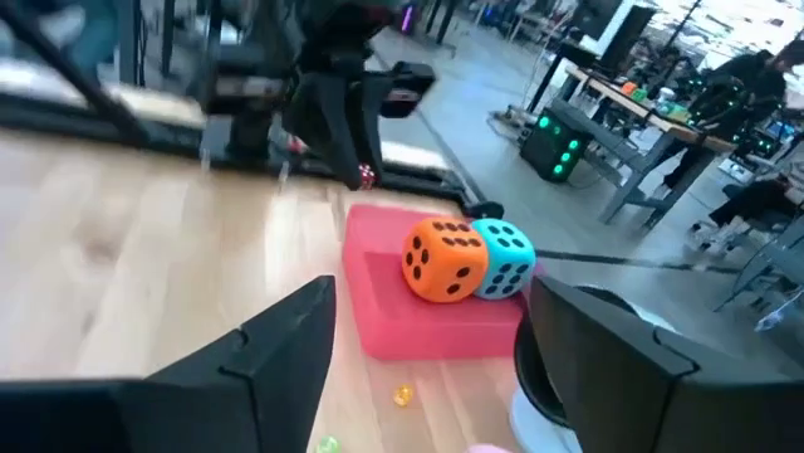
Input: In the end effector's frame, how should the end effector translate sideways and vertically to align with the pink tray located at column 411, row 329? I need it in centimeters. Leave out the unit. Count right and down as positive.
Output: [-0.1, 17.2]
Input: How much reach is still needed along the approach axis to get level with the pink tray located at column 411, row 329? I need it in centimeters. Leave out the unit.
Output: 22.9
